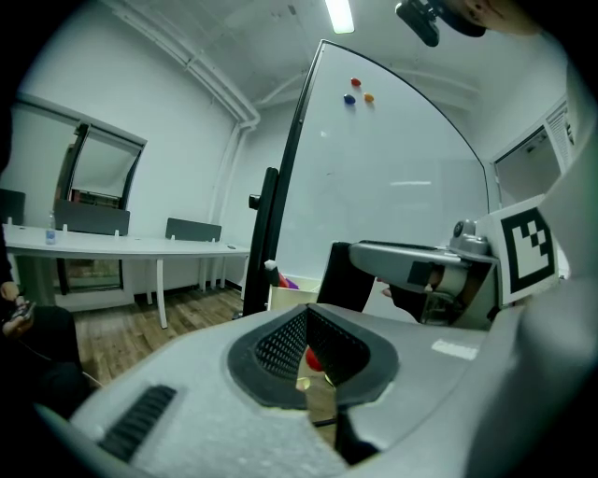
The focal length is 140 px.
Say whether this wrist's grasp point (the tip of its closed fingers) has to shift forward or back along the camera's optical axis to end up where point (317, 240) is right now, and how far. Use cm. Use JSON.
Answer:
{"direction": "forward", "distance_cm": 12.7}

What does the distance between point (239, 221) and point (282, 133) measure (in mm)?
1527

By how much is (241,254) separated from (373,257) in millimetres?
1896

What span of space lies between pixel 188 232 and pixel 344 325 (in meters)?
2.03

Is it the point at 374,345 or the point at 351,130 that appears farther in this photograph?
the point at 351,130

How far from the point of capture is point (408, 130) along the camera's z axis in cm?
27.9

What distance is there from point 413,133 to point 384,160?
0.19 metres

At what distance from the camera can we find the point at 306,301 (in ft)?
0.60

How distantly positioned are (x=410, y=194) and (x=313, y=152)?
0.799ft

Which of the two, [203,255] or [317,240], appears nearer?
[317,240]

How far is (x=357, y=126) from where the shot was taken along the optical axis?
9.72 inches

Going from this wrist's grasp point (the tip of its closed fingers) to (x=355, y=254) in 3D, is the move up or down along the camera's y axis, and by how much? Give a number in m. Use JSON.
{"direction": "up", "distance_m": 0.036}

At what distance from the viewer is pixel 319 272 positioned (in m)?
0.24

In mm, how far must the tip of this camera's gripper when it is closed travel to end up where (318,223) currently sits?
149

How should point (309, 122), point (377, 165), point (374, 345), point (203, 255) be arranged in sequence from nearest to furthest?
point (374, 345)
point (309, 122)
point (377, 165)
point (203, 255)

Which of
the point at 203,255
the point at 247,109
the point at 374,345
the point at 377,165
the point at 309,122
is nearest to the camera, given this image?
the point at 374,345

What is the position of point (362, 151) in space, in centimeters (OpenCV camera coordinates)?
(12.2, -17.3, 24.9)

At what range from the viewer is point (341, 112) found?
0.24 metres

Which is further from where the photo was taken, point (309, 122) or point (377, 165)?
point (377, 165)

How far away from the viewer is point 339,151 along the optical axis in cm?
24.1

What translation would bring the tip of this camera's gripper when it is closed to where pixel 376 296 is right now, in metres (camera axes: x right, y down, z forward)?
(0.142, 0.068, 0.146)

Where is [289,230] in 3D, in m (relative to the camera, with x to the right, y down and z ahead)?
(-0.021, -0.011, 0.229)

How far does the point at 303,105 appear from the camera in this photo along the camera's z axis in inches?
8.77

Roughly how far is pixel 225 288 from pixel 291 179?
2450 mm

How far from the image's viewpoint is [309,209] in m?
0.23

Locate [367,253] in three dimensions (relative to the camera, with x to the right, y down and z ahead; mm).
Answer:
(60, 15, 122)

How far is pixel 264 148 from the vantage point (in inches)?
77.62
